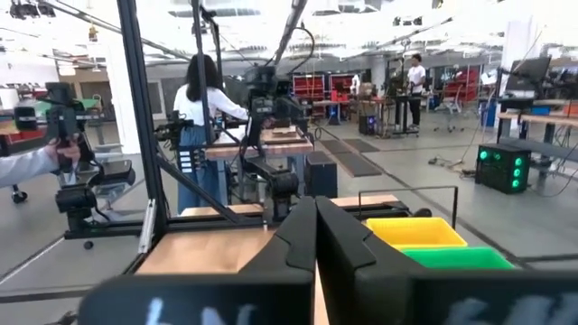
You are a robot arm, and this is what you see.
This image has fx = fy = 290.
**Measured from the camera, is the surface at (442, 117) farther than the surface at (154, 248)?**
Yes

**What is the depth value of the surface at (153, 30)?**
447 cm

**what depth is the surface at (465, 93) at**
554 cm

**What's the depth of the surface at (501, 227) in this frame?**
242 cm

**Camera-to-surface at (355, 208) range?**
95 cm

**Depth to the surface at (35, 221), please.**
303 cm

